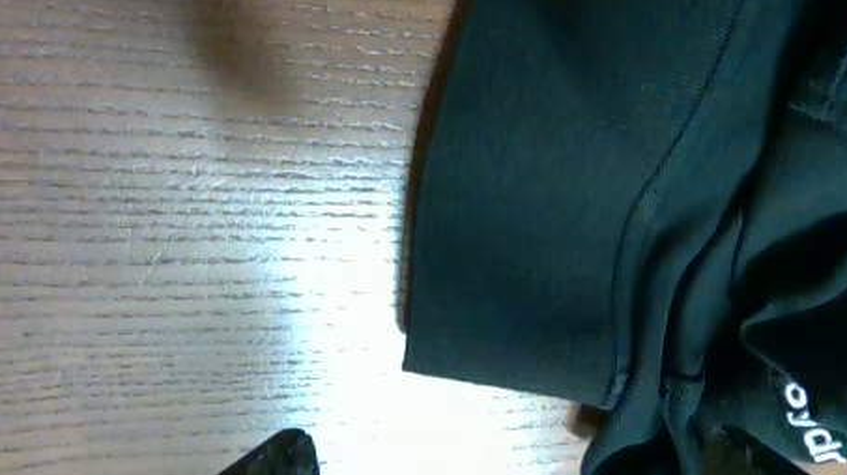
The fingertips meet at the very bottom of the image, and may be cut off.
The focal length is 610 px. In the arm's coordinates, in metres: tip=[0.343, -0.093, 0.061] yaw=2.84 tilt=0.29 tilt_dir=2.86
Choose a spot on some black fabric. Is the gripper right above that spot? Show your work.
Black fabric: pixel (761, 204)
Where the gripper would land: (432, 263)
Offset right in the image: about 0.084 m
Offset up in the image: about 0.013 m
Image right, in the arm's axes = (cos(yaw), sin(yaw)) = (cos(2.84), sin(2.84)) = (-0.955, 0.297)
Image up, in the arm's axes = (-sin(yaw), cos(yaw)) = (-0.297, -0.955)
Move = offset right * image right + offset up * image up = 0.084 * (-0.955, 0.297) + 0.013 * (-0.297, -0.955) = (-0.084, 0.013) m
New position = tip + move = (0.343, -0.093) + (-0.084, 0.013) = (0.259, -0.080) m
Length of the move = sqrt((-0.084)^2 + 0.013^2) = 0.085 m
Lined up (within 0.02 m)? 0.085 >= 0.02, so no
